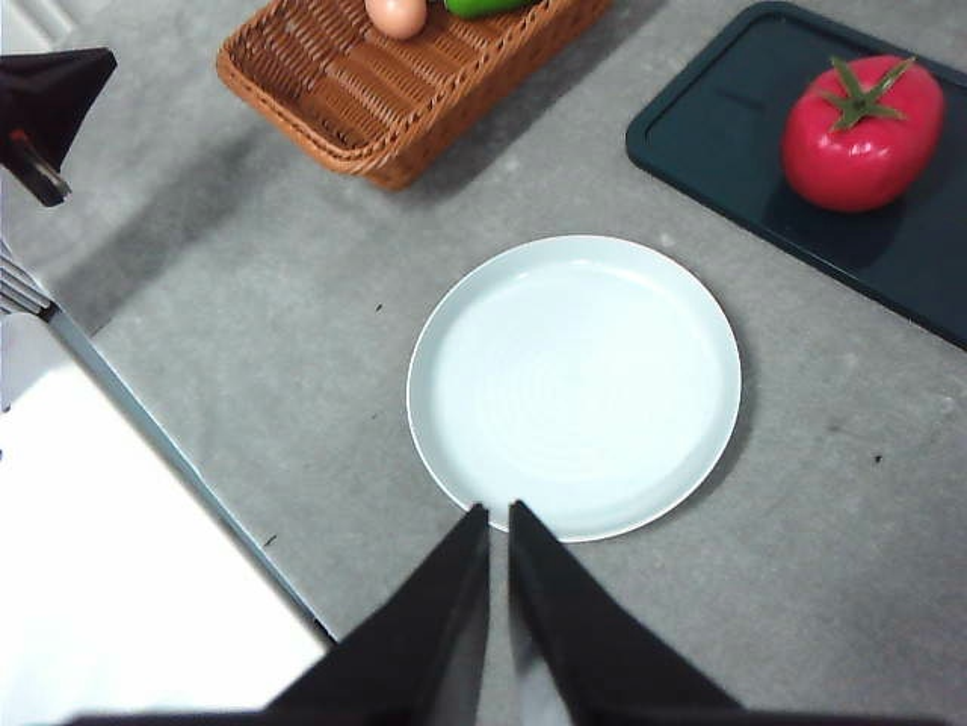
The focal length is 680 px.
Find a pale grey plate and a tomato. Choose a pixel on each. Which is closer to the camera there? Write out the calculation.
Pale grey plate: pixel (573, 387), depth ≈ 39.0 cm
Tomato: pixel (861, 133), depth ≈ 35.1 cm
Depths: 35.1 < 39.0
Closer: tomato
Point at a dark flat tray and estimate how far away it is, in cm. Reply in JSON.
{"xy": [754, 138], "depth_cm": 43.6}
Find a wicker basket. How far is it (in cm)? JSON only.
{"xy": [393, 76], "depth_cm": 52.9}
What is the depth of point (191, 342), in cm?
47.0
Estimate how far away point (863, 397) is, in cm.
35.7
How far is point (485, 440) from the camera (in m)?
0.39
